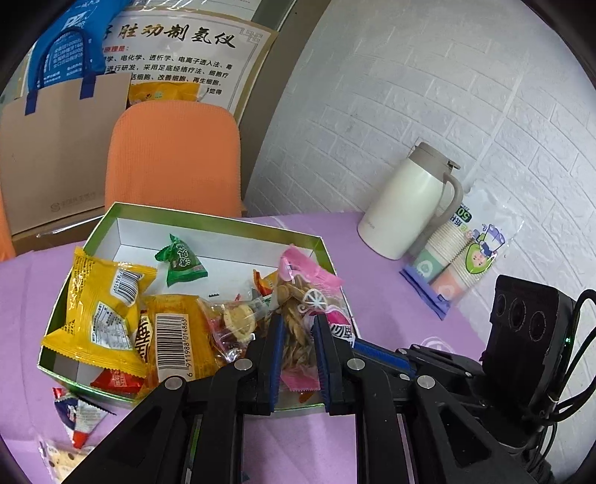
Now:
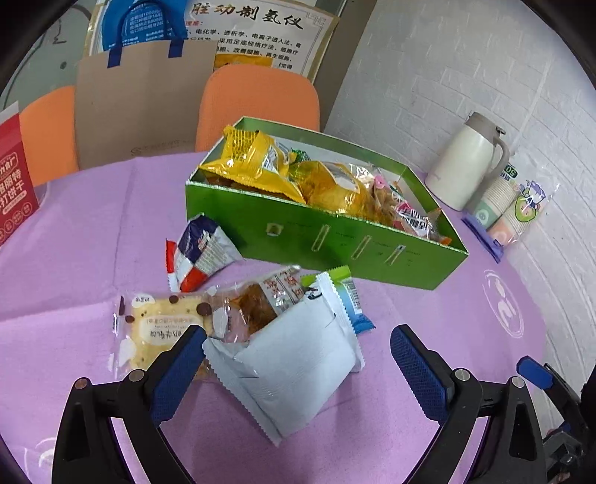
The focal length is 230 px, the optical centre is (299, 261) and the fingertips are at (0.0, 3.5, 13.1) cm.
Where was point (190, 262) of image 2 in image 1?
[70, 429]
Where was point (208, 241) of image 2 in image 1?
[75, 413]
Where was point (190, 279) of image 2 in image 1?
[77, 438]
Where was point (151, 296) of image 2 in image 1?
[56, 448]
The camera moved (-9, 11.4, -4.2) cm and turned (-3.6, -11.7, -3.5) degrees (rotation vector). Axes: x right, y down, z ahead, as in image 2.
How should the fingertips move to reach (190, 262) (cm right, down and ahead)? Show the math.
Match in image 1: (70, 429)
Lens distortion: too large to triangulate
Estimated depth ≈ 15.3 cm
Right of the camera ≈ -7.8 cm
Down from the camera ≈ 0.0 cm
From the fingertips = (right, down, depth) − fingertips = (-7.8, 0.0, 15.3) − (0.0, 3.5, 13.1) = (-7.8, -3.5, 2.2) cm
Between the fingers? no
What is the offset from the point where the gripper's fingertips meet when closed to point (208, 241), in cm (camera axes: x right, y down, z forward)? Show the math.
Match in image 1: (75, 413)
Lens distortion: too large to triangulate
Estimated depth ≈ 16.0 cm
Right of the camera ≈ -6.7 cm
Down from the camera ≈ -1.5 cm
From the fingertips = (right, down, depth) − fingertips = (-6.7, -1.5, 16.0) − (0.0, 3.5, 13.1) = (-6.7, -5.0, 2.9) cm
Between the fingers? no
